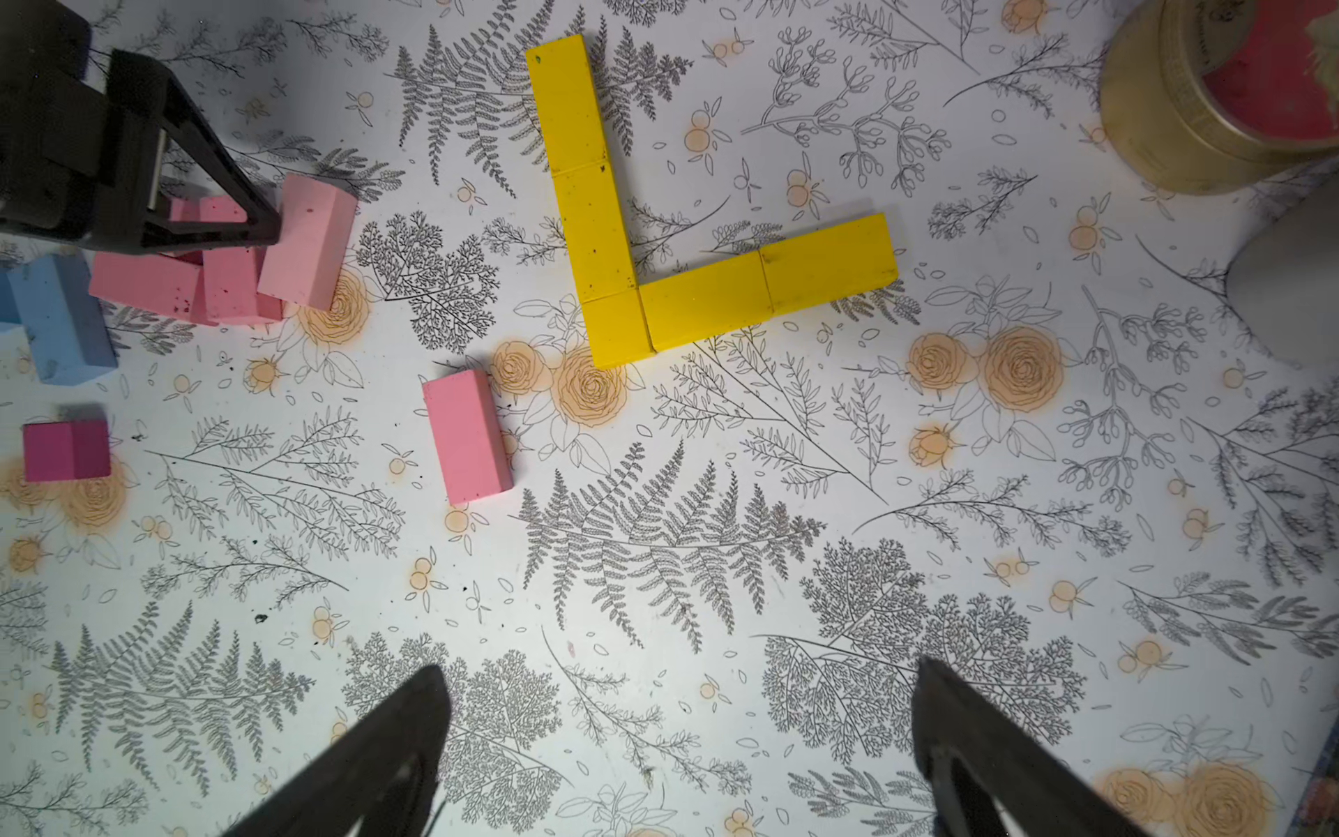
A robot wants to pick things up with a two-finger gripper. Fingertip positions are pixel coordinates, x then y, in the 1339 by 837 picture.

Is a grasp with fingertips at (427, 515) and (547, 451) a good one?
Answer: Yes

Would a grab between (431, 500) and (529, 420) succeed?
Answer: Yes

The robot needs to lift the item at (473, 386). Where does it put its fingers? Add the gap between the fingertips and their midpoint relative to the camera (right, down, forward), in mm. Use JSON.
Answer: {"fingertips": [[428, 449], [519, 423]], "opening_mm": 52, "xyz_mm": [-108, 7, 249]}

